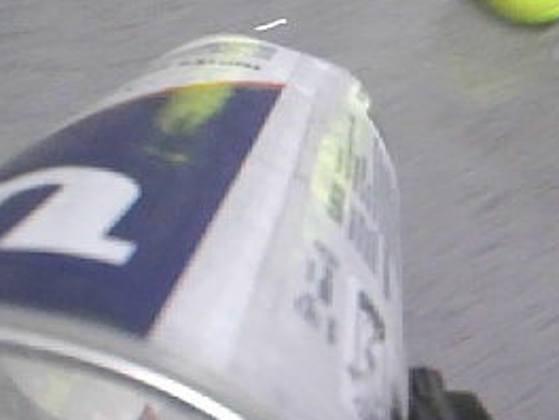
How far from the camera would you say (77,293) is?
0.307ft

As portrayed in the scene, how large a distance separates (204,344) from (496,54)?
447 mm

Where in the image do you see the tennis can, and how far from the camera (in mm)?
(195, 187), 119 mm

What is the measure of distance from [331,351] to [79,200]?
0.031m

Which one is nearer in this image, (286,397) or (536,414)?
(286,397)

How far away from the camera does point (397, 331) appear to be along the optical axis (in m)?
0.136

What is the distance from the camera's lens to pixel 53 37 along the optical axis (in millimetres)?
433

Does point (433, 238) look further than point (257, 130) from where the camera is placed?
Yes

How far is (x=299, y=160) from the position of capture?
0.138 metres

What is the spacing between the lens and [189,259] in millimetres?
104

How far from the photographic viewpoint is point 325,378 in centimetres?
10.3

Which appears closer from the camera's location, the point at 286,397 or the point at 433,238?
the point at 286,397

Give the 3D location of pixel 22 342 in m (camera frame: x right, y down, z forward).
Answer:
(-0.021, 0.011, 0.087)

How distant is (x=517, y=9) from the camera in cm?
53.4

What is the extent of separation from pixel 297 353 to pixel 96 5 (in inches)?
14.69

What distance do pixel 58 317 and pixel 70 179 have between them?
31 mm

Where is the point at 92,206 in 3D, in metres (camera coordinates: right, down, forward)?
(-0.019, 0.000, 0.111)

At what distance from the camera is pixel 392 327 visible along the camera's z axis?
0.438ft
